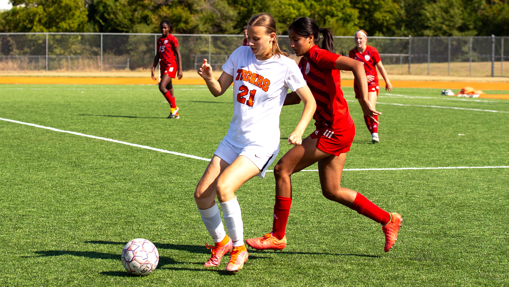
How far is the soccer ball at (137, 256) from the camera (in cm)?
696.9
